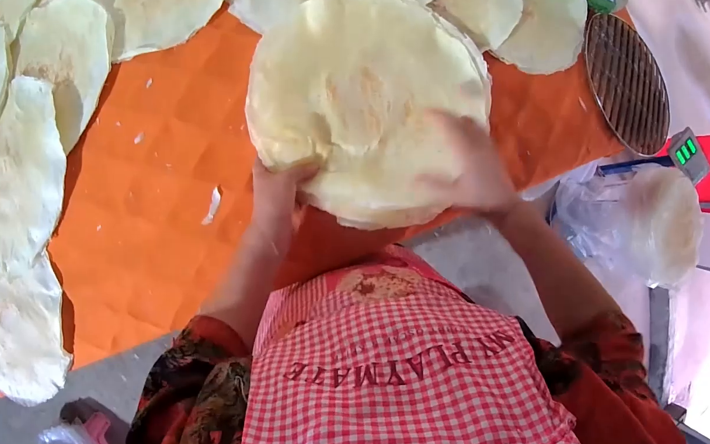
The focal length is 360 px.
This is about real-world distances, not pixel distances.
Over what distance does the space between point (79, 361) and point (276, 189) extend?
0.494m

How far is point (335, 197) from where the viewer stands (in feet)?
1.565

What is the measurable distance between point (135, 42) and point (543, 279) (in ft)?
2.345

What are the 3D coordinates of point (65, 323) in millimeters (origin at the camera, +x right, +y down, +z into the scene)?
(-500, 163, 448)

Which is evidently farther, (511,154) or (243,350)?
(511,154)

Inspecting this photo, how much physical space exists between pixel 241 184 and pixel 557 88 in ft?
2.149

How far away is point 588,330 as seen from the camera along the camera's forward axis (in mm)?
339

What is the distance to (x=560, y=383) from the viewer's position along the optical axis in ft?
0.703

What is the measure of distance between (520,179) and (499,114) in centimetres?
12.9

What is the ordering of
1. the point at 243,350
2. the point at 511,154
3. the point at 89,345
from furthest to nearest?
the point at 511,154
the point at 89,345
the point at 243,350

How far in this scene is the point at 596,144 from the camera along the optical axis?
0.667 meters

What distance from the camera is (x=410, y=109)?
1.768ft

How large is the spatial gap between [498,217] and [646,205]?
92.9cm

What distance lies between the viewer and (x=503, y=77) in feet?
2.012

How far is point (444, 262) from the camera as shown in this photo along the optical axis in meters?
1.413

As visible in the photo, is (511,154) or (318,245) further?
(511,154)

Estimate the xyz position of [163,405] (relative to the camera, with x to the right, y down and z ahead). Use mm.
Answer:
(-179, 165, 265)

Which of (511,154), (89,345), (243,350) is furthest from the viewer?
(511,154)

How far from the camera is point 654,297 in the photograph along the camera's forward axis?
1708 mm

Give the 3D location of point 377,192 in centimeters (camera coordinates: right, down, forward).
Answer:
(2.9, -3.9, 46.8)

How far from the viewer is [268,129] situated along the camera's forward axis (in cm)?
46.2

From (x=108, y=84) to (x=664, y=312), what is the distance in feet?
9.264
